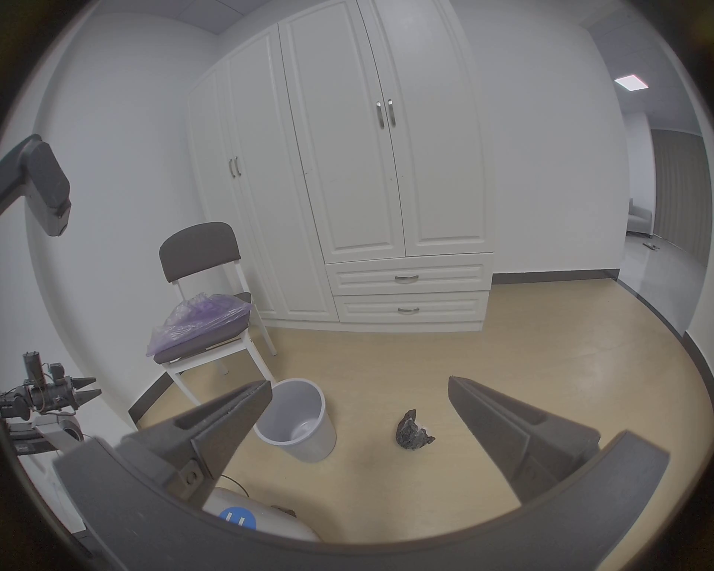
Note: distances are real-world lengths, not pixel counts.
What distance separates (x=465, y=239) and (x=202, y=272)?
1.667 m

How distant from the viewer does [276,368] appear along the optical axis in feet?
3.119

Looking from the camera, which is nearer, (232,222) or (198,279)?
(232,222)

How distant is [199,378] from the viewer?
0.901 metres

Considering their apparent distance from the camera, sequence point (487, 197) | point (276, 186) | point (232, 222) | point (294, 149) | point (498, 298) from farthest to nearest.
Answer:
point (498, 298) → point (232, 222) → point (276, 186) → point (294, 149) → point (487, 197)

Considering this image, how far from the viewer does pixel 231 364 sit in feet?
3.315

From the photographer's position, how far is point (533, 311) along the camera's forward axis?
933 mm

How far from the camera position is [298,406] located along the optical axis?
61.3cm

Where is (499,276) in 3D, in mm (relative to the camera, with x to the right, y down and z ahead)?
(1079, -70, 1266)

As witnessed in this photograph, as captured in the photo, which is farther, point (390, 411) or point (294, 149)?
point (294, 149)

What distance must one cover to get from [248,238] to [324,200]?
1.746 feet

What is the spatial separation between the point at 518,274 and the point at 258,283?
1866 mm

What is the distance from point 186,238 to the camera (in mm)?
672

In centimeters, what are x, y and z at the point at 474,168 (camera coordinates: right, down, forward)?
(44.9, -45.2, 60.0)

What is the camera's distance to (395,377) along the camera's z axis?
0.798 metres

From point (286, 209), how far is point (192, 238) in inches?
18.10

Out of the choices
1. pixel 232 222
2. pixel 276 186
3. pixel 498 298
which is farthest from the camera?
pixel 498 298

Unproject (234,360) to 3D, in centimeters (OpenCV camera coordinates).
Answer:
(-77.7, 46.9, 104.3)

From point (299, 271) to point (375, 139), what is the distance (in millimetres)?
735

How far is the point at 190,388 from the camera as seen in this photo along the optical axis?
83.1 cm

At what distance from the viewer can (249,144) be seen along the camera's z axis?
0.745 meters

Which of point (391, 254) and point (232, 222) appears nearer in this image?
point (391, 254)

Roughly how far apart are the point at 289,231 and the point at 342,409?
2.791 ft
